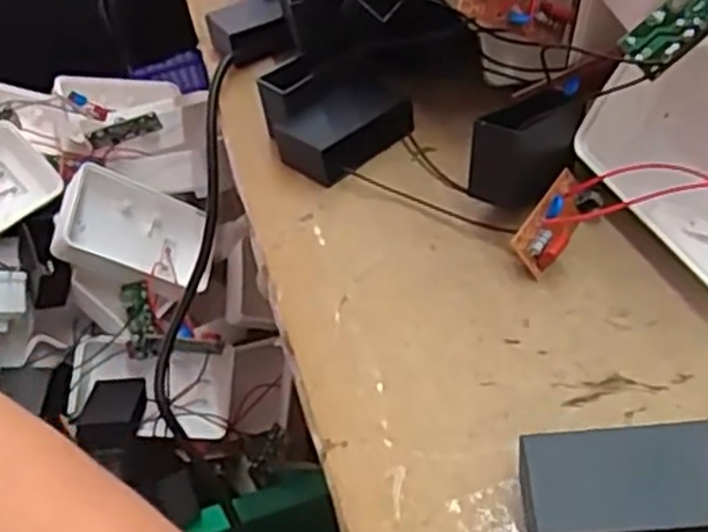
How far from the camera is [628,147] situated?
0.300 metres

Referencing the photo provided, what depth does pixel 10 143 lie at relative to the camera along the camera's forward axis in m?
0.534

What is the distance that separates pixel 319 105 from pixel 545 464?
181mm

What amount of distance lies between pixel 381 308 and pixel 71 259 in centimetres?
27.6

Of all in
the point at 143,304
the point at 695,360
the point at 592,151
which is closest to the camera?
the point at 695,360

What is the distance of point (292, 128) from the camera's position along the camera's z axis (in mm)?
323

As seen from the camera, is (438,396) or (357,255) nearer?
(438,396)

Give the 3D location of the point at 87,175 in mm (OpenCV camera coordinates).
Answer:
(-154, -53, 500)

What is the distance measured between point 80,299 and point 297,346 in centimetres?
28.6

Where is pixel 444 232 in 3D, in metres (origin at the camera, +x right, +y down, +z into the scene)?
(0.032, -0.012, 0.296)

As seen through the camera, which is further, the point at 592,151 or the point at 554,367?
the point at 592,151

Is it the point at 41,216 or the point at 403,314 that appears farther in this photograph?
the point at 41,216

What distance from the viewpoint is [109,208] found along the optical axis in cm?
52.8

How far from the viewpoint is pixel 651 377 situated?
0.785 ft

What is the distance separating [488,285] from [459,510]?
0.269ft

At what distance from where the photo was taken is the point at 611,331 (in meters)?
0.254

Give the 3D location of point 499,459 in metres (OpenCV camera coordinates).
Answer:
(0.040, 0.052, 0.228)

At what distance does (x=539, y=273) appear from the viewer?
27.2 cm

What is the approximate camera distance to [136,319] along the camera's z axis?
50.3 centimetres

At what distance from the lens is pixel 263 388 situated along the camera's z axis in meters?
0.544

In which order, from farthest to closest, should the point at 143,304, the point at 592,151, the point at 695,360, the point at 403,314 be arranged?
1. the point at 143,304
2. the point at 592,151
3. the point at 403,314
4. the point at 695,360

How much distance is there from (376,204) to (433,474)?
0.384 feet

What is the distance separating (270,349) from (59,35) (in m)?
0.567
